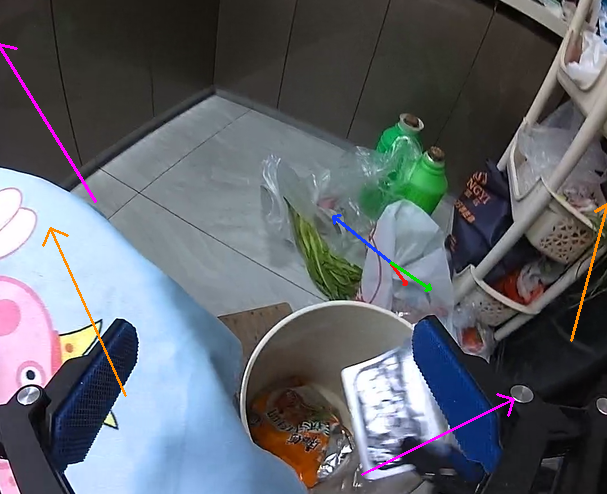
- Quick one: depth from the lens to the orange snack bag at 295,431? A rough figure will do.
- About 41 centimetres
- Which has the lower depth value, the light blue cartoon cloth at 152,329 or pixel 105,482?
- Pixel 105,482
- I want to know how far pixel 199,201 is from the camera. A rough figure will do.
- About 99 centimetres
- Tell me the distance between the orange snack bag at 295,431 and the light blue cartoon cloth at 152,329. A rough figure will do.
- About 32 centimetres
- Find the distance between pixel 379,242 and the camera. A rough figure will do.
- About 77 centimetres
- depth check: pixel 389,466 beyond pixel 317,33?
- No
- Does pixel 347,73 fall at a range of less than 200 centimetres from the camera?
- Yes
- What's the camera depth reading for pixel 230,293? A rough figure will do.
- About 83 centimetres
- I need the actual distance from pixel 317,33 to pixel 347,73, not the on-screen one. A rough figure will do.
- About 17 centimetres
